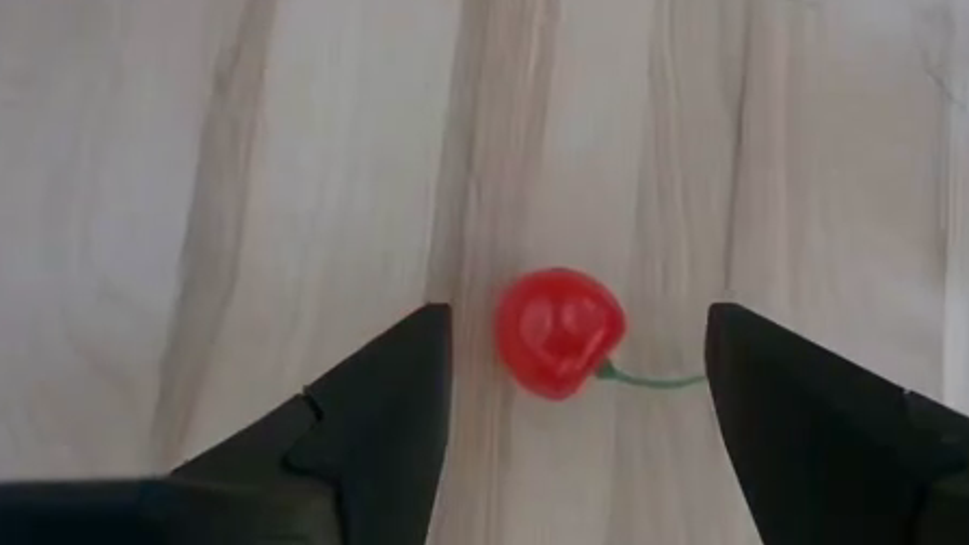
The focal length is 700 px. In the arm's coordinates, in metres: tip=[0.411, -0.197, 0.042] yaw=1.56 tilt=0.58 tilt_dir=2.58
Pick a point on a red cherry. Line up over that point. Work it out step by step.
Red cherry: at (556, 336)
Where the gripper would land: (528, 336)
Gap right in the picture ≈ 0.005 m
Gap up in the picture ≈ 0.000 m
Picture right, in the arm's axes = (cos(yaw), sin(yaw)) = (cos(1.56), sin(1.56)) = (0.011, 1.000)
Picture up, in the arm's axes = (-sin(yaw), cos(yaw)) = (-1.000, 0.011)
Move = gap right × picture right + gap up × picture up = 0.005 × (0.011, 1.000) + 0.000 × (-1.000, 0.011) = (0.000, 0.005) m
Target = tip + move = (0.411, -0.197) + (0.000, 0.005) = (0.411, -0.192) m
Length of the move = √(0.000² + 0.005²) = 0.005 m
Lined up already (within 0.02 m)? 0.005 < 0.02, so yes
